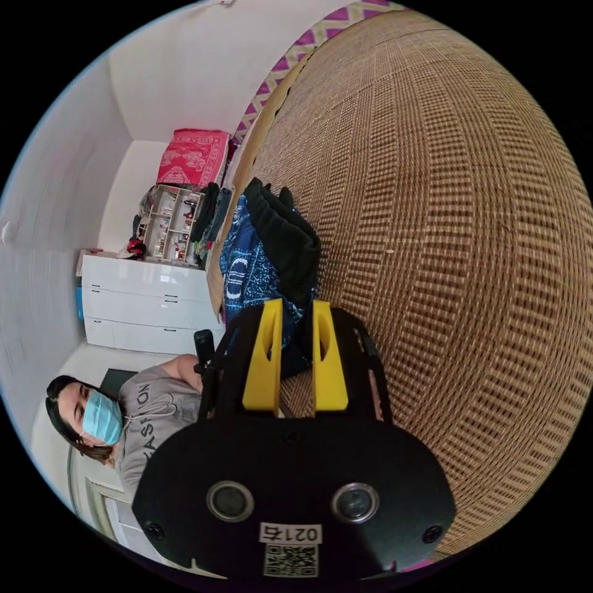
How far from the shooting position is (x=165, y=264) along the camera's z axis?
273.2 centimetres

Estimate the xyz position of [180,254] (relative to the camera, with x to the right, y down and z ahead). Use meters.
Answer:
(-2.614, -1.056, 3.263)

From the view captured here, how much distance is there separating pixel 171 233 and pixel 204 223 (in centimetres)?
289.9

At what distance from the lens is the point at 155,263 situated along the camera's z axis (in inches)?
101.42

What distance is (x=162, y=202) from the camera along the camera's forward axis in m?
2.73

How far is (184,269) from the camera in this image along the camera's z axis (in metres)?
2.89

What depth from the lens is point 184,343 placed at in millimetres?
3164

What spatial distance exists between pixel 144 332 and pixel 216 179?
3310 millimetres

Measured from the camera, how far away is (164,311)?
2.82 metres

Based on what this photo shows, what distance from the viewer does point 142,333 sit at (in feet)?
8.58

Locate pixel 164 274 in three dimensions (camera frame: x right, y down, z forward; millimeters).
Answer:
(-2508, -513, 2690)

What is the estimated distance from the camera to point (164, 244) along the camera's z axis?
2.98 metres

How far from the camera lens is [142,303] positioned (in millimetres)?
2525

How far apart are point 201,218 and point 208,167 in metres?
2.52

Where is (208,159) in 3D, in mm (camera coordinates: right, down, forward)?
(-1710, -2711, 2404)
